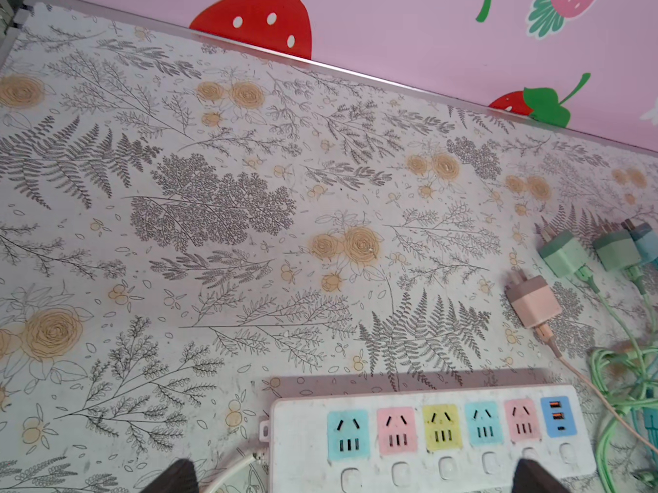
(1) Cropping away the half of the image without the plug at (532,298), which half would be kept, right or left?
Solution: right
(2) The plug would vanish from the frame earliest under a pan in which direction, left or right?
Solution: left
